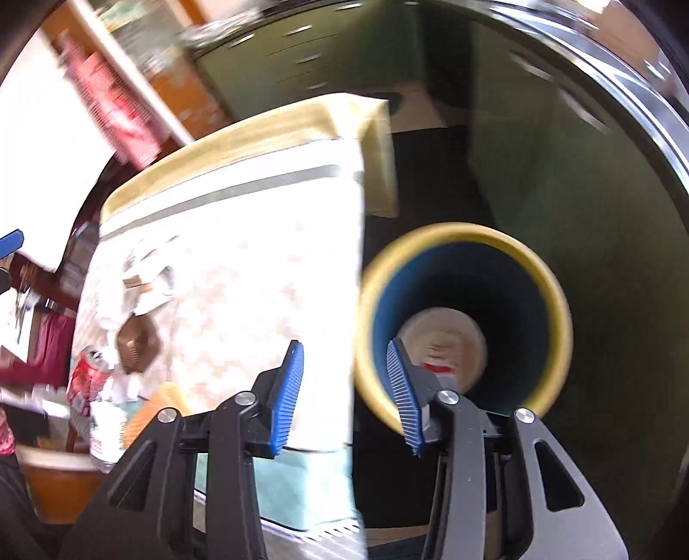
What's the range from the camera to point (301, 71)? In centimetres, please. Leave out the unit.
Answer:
127.3
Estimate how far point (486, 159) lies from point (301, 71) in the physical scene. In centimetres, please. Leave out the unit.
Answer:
129.1
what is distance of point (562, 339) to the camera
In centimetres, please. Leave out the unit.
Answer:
19.6
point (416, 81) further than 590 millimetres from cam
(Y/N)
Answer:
Y
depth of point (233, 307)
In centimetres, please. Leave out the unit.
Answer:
25.1
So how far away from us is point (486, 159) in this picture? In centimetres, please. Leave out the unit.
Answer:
78.4
